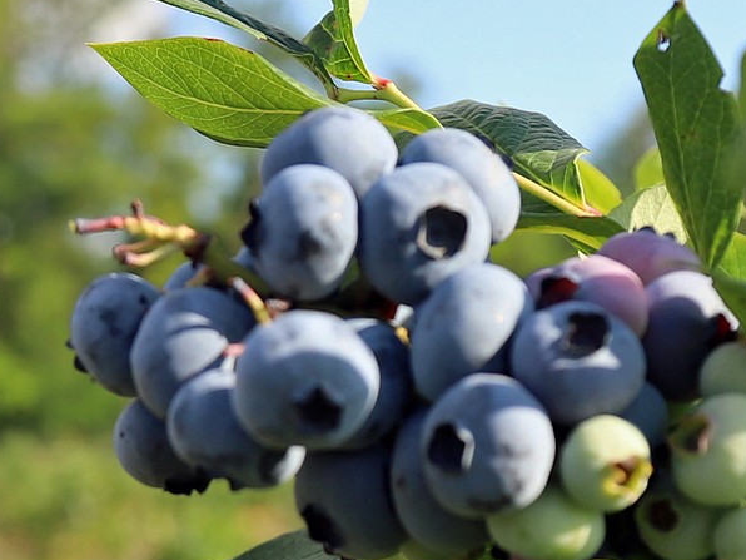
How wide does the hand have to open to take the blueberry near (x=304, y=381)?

1.5cm

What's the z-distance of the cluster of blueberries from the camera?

24.7cm

